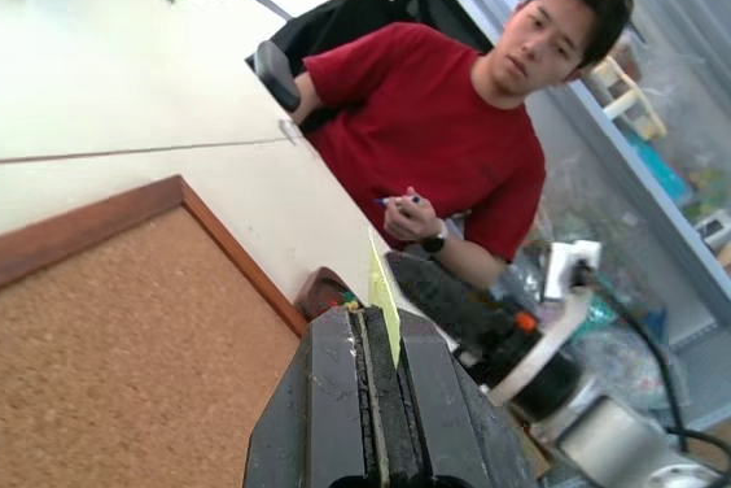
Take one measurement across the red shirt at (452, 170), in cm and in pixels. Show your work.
True size ≈ 48.1 cm
Edges: (349, 44), (516, 249)
Size in pixels = √((516 - 349)² + (249 - 44)²) = 264 px
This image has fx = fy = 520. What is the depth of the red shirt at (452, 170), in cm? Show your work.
Distance = focal length · true size / size in pixels = 520 · 48.1 / 264 = 94.7 cm
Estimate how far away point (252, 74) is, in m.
0.78
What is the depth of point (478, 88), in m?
0.91
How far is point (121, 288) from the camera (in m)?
0.23
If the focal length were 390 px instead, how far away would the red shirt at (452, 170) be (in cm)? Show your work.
Distance = focal length · true size / size in pixels = 390 · 48.1 / 264 = 71.1 cm
